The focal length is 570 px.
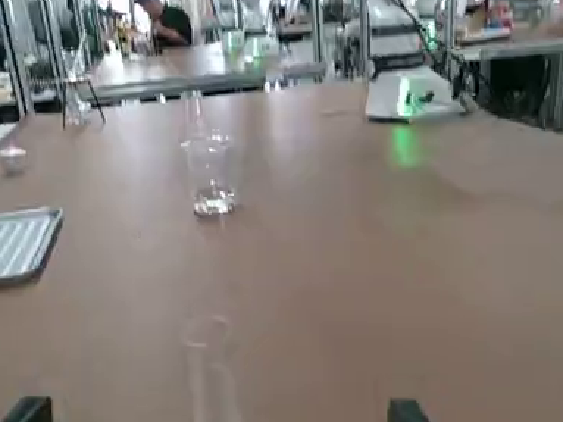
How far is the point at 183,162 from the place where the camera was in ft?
3.664

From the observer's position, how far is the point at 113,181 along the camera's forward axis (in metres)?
1.028

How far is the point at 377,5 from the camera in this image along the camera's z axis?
1.281 metres

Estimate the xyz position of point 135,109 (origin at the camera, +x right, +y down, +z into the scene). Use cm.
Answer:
(-46.0, -32.0, 178.6)

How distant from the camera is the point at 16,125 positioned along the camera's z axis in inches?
67.10

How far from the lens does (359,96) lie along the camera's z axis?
169.7 cm

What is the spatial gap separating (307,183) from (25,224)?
0.440 metres

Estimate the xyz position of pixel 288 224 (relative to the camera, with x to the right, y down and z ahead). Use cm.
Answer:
(0.9, 1.8, 76.6)

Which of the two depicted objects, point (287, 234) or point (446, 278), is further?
point (287, 234)

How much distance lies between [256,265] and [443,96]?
872 mm

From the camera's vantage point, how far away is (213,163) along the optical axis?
830 mm

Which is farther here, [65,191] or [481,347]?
[65,191]

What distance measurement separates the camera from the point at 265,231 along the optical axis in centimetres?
74.4

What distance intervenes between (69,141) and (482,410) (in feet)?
4.053

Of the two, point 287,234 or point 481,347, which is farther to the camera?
point 287,234

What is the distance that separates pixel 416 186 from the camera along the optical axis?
87.4 centimetres

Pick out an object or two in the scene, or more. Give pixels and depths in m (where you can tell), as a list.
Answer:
- test tube [212, 375]: 0.188 m
- beaker [209, 174]

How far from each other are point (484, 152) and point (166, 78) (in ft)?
6.021
